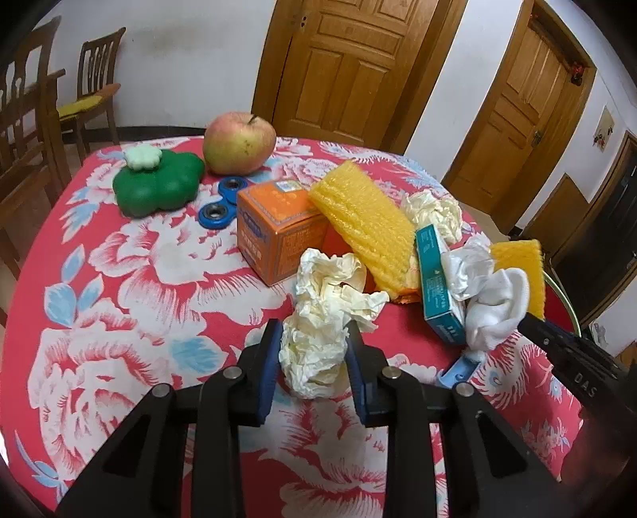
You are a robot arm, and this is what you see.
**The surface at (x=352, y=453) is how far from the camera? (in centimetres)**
Depth: 10.1cm.

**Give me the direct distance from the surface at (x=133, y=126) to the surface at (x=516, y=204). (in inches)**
I'd say 124.2in.

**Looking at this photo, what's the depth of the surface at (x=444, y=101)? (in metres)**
Approximately 1.070m.

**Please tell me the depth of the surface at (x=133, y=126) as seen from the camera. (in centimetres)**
118.7cm from the camera.

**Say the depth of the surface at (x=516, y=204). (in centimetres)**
Depth: 157.2cm.

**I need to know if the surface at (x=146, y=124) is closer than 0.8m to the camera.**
No

